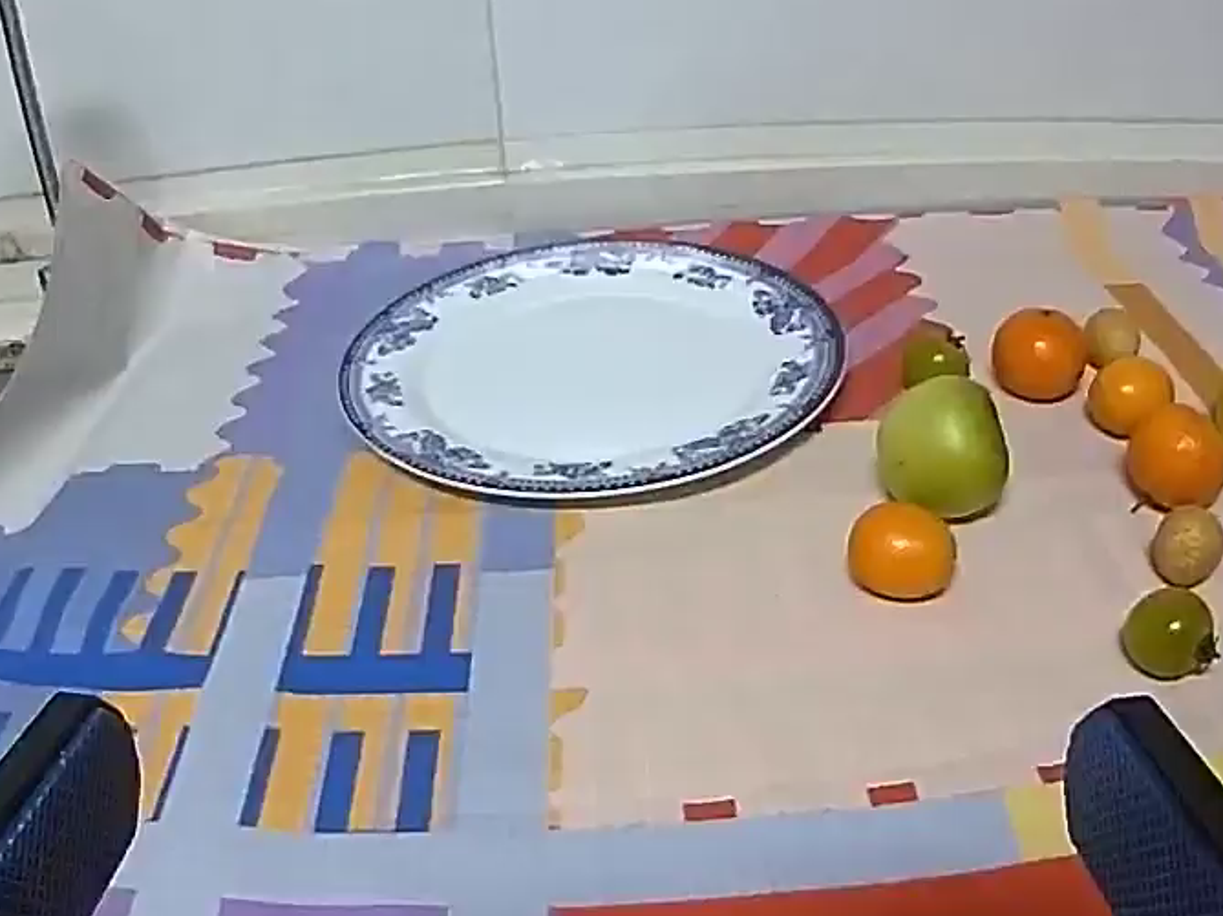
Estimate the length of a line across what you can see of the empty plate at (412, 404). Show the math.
Actual size ≈ 21.5 cm
Opposite edges: (340, 372), (841, 372)
Size in pixels = 841 - 340 = 501 px
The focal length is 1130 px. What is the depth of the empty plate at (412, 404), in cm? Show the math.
Depth = focal length · actual size / size in pixels = 1130 · 21.5 / 501 = 48.5 cm
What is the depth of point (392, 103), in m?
0.58
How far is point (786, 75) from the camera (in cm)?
58.0
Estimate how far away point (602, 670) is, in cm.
33.8
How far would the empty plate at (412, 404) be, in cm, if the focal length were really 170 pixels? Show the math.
Depth = focal length · actual size / size in pixels = 170 · 21.5 / 501 = 7.3 cm
